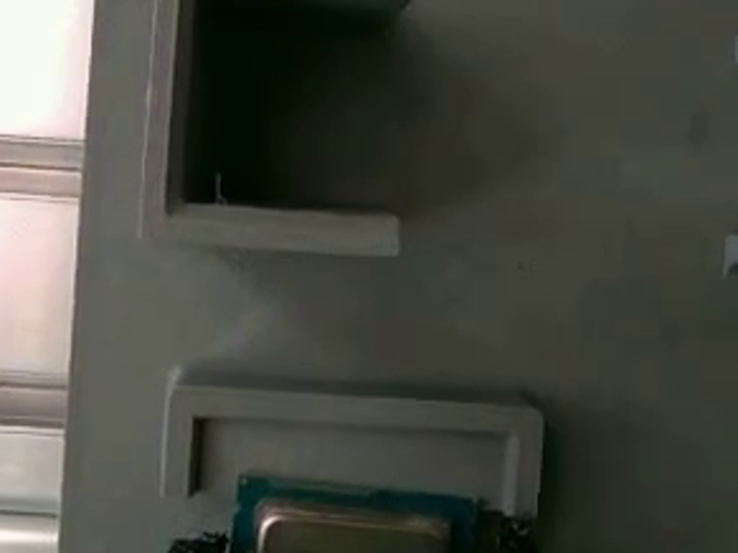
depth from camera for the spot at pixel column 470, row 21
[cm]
16.5 centimeters

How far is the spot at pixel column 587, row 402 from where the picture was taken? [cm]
17.3 centimeters

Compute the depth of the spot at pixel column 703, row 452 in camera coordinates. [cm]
17.7 centimeters

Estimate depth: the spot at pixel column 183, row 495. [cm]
15.7 centimeters

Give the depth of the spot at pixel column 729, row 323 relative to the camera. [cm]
17.5 centimeters

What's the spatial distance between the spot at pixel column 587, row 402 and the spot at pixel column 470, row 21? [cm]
6.6 centimeters

